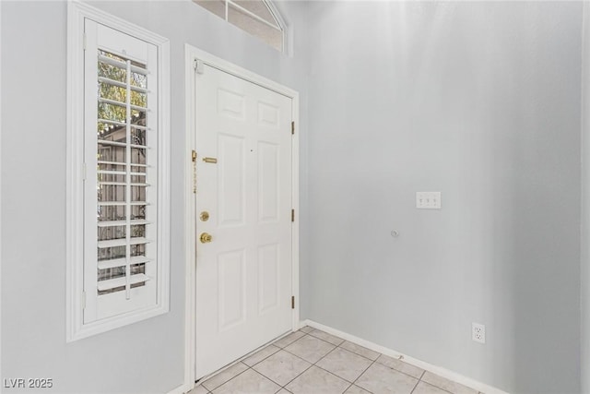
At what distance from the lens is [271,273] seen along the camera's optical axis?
91.0 inches

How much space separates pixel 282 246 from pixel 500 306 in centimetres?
149

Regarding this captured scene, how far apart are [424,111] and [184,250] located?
1770 mm

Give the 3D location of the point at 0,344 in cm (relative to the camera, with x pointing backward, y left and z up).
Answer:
(-115, 116, -58)

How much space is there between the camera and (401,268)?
6.79ft

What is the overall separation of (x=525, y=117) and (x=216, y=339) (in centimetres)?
226

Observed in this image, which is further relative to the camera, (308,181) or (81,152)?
(308,181)

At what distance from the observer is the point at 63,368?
1.30 m

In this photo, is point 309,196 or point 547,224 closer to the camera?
point 547,224

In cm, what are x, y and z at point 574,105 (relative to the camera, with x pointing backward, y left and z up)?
(-146, -140, 46)

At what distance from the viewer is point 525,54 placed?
1592 millimetres

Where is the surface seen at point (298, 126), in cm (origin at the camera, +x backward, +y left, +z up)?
(-252, -3, 60)

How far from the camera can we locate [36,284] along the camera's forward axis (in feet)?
4.03

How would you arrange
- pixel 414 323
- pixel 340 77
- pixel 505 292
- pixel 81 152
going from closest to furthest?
pixel 81 152 < pixel 505 292 < pixel 414 323 < pixel 340 77

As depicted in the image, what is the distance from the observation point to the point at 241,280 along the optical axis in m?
2.09

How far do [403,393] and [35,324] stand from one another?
1.90m

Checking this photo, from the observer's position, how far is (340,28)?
2385 mm

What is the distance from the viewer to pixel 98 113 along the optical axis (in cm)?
138

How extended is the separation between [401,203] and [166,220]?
5.01 feet

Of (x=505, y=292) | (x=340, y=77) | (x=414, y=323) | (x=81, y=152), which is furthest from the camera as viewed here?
(x=340, y=77)

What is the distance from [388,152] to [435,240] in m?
0.68

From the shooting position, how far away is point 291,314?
2.48m

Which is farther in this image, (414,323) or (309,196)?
(309,196)
